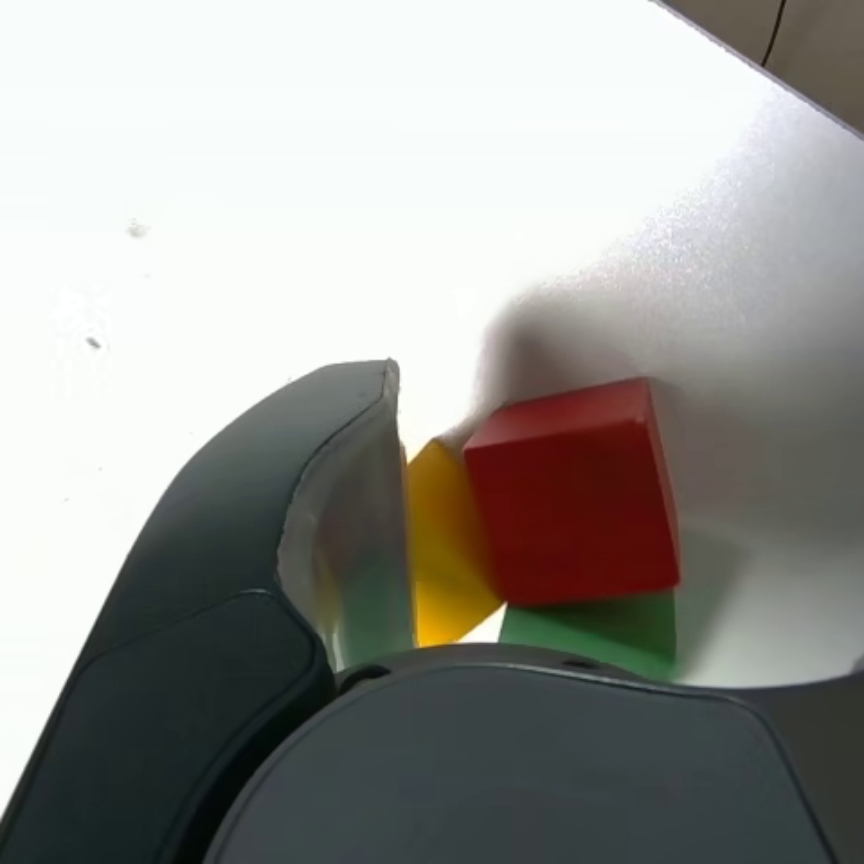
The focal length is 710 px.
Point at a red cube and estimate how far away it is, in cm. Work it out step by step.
Position in the image: (567, 467)
Opposite edges: (483, 519), (666, 480)
Span in pixels = √((666 − 483)² + (519 − 480)²) = 187 px
Actual span ≈ 4.0 cm
Distance = focal length × actual span / span in pixels = 710 × 4.0 / 187 = 15.2 cm
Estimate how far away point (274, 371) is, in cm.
21.4
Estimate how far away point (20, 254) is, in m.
0.23
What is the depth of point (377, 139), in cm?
18.3
